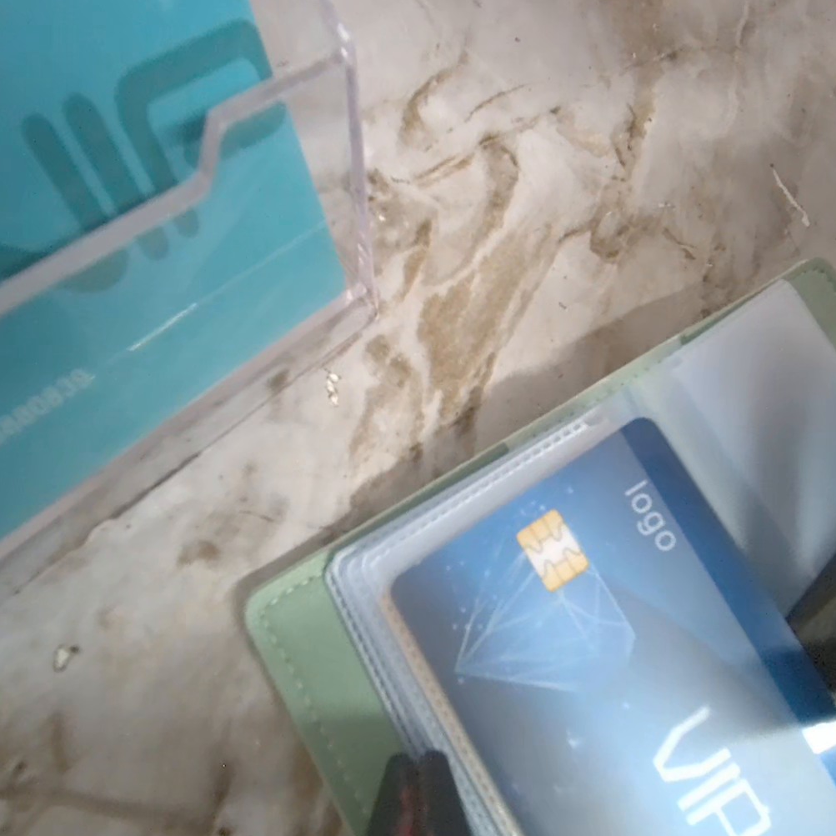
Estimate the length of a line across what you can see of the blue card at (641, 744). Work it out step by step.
True size ≈ 5.4 cm
Edges: (517, 821), (800, 648)
Size in pixels = √((800 - 517)² + (821 - 648)²) = 332 px
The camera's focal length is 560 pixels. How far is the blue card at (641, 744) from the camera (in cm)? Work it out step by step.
Depth = focal length · true size / size in pixels = 560 · 5.4 / 332 = 9.1 cm
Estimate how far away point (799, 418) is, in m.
0.11
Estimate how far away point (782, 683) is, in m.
0.09
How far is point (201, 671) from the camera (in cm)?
9.7
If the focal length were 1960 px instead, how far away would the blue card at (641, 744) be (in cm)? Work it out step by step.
Depth = focal length · true size / size in pixels = 1960 · 5.4 / 332 = 31.9 cm
